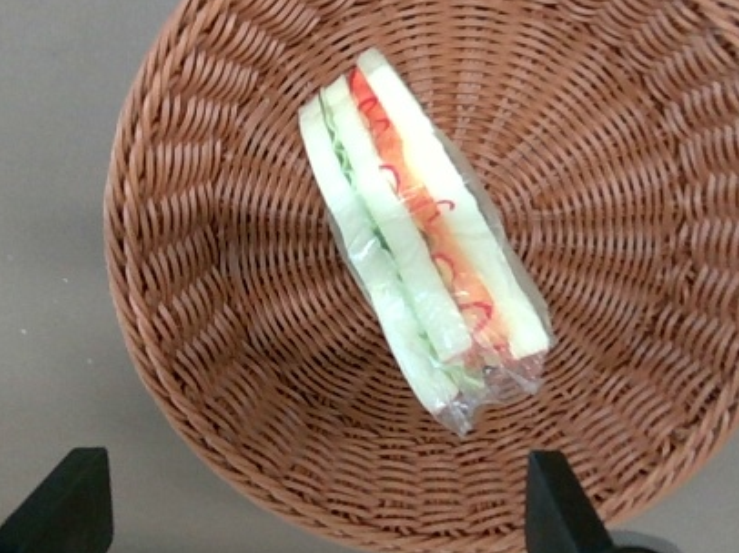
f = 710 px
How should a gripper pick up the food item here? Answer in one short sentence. Grip it gently across its narrow sides so it isn't squashed.
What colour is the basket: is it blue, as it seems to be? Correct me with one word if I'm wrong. Brown
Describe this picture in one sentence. A plastic-wrapped sandwich lies in a round brown woven basket on a grey surface, with dark gripper fingers at the bottom edge.
In three-dimensional space, how far apart are the point at [552, 8] and the basket @ [663, 64]? I need it in metres. Digits only. 0.054
Is it the case that the point at [556, 166] lies farther from the camera than the sandwich @ [421, 237]? yes
